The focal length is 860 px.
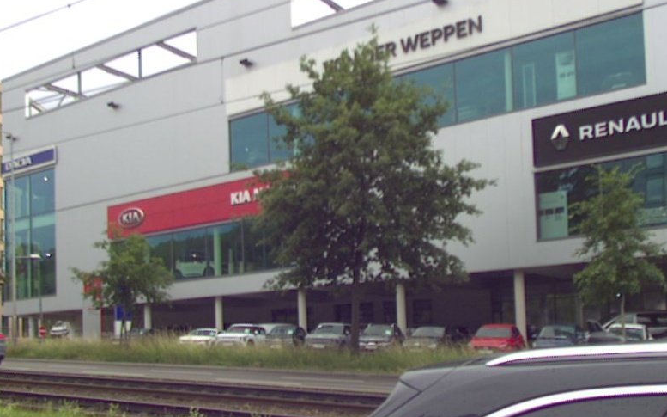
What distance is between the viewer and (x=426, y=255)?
96.6 feet

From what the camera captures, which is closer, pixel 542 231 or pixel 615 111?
pixel 615 111

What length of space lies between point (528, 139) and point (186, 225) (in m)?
20.7

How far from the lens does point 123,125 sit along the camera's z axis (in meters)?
53.6

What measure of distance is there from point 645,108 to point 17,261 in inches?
1183

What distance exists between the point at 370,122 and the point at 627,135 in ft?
40.0

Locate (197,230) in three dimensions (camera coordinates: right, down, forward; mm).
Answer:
(-7803, 1260, 48900)

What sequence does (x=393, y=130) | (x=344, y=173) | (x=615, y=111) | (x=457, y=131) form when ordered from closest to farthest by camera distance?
(x=344, y=173), (x=393, y=130), (x=615, y=111), (x=457, y=131)

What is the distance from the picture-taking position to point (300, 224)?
3089 cm

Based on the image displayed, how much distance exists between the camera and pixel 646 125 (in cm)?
3472

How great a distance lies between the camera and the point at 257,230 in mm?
31034

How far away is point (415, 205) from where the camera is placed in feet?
99.6

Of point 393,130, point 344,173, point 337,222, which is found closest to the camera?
point 344,173

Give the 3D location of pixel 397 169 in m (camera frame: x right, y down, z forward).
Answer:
(2.05, -1.19, 28.19)

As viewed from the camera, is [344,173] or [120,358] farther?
[120,358]

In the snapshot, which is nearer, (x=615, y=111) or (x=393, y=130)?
(x=393, y=130)

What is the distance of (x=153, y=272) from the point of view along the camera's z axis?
3732cm

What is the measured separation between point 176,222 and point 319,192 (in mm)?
23143

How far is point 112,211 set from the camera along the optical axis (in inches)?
2095

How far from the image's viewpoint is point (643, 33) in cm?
201

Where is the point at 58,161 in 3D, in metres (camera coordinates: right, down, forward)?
(-18.48, -3.08, 57.22)

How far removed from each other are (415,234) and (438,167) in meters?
4.52

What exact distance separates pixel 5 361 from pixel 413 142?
1517 cm
